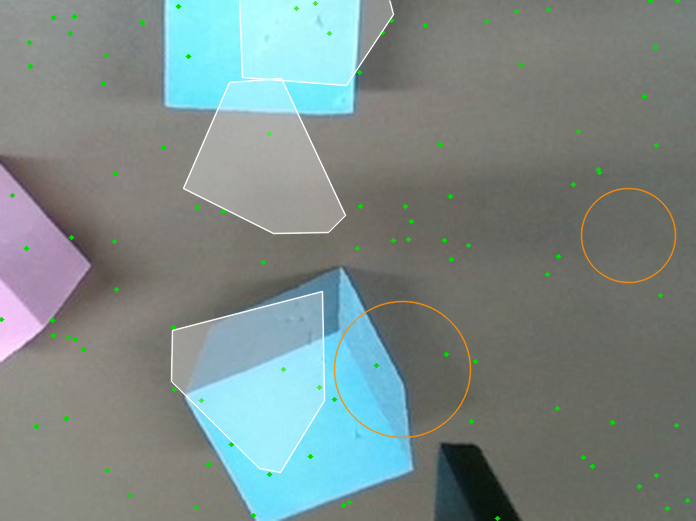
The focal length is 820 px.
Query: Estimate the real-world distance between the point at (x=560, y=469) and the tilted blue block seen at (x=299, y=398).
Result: around 5.5 in
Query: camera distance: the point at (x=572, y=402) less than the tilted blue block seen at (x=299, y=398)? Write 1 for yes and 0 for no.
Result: 0
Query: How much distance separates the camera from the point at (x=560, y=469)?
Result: around 14.6 in
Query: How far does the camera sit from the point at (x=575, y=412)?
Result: around 14.2 in
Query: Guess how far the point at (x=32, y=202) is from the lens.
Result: around 12.7 in
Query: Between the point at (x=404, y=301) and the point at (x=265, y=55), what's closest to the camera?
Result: the point at (x=265, y=55)
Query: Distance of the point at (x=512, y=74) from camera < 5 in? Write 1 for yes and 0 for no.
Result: 0
